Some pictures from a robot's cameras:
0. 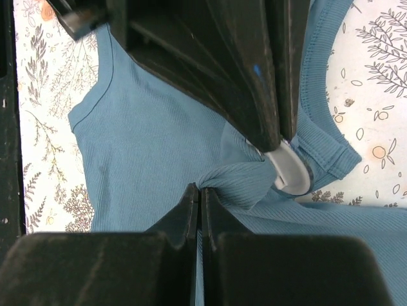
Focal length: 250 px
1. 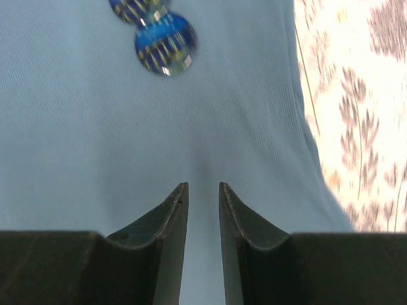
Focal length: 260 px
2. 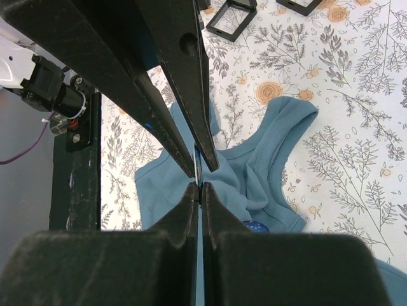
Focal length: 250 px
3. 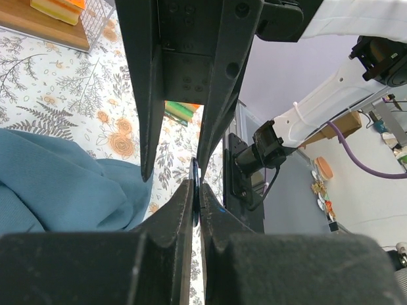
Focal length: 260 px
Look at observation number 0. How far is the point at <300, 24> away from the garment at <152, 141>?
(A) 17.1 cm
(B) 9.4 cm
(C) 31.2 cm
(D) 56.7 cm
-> (A)
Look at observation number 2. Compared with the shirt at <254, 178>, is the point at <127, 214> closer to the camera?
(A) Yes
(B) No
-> (B)
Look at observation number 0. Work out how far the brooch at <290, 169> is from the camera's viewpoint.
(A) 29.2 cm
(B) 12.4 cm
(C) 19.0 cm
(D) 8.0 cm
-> (B)
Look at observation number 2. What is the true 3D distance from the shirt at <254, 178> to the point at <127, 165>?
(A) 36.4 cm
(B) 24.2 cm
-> (B)
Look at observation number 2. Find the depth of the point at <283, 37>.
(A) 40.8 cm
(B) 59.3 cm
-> (A)
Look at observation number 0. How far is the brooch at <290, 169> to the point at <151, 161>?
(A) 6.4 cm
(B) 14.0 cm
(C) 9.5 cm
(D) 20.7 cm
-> (B)
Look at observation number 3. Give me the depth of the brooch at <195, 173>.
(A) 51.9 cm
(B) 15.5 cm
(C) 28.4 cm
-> (B)
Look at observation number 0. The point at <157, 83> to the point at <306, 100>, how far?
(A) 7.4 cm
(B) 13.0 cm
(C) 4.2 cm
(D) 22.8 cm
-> (B)
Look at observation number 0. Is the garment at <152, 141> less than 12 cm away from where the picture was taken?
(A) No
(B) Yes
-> (A)
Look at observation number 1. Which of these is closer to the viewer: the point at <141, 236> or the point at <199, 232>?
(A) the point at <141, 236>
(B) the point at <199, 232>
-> (A)
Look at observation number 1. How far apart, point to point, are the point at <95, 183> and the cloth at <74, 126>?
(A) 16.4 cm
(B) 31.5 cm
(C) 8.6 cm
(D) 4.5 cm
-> (D)
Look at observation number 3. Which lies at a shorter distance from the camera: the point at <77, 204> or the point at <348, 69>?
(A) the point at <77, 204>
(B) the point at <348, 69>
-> (A)
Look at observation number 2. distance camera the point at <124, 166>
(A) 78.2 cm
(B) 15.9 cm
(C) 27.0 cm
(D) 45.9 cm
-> (D)
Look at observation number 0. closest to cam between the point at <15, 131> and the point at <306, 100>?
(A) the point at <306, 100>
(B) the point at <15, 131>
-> (A)
